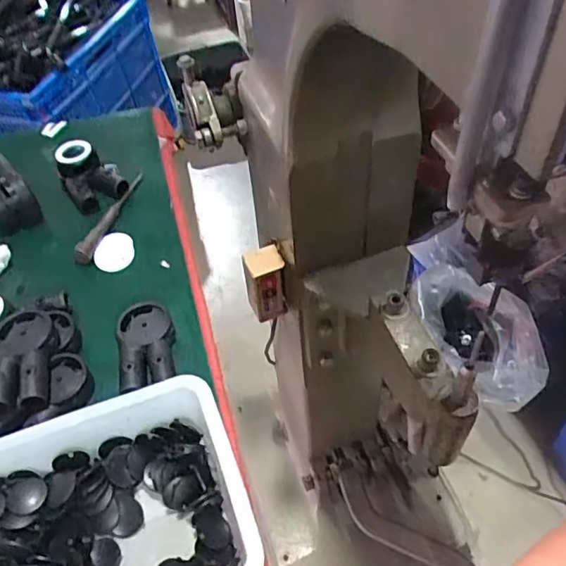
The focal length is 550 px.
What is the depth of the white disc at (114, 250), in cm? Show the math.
Edge pixels: (94, 253), (135, 253)
True span ≈ 4.9 cm
Apparent span = 135 - 94 = 41 px
Distance from the camera = focal length * true span / apparent span = 550 * 4.9 / 41 = 65.7 cm
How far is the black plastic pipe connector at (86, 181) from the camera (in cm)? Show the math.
Edge pixels: (71, 139), (114, 199)
True span ≈ 9.7 cm
Apparent span = sqrt((114 - 71)^2 + (199 - 139)^2) = 74 px
Distance from the camera = focal length * true span / apparent span = 550 * 9.7 / 74 = 72.1 cm
